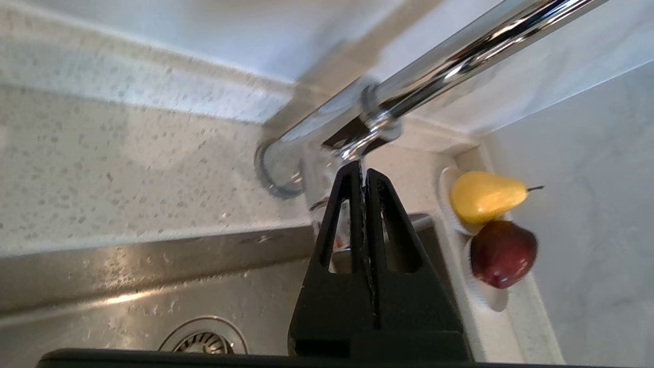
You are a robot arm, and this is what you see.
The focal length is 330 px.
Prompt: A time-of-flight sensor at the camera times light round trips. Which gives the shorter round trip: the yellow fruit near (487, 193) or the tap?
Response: The tap

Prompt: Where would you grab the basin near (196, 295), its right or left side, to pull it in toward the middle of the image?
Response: Right

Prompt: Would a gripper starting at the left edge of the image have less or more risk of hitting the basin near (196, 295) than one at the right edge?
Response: More

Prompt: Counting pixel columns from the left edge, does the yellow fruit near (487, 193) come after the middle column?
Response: Yes

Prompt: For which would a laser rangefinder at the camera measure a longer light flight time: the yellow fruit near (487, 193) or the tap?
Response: The yellow fruit

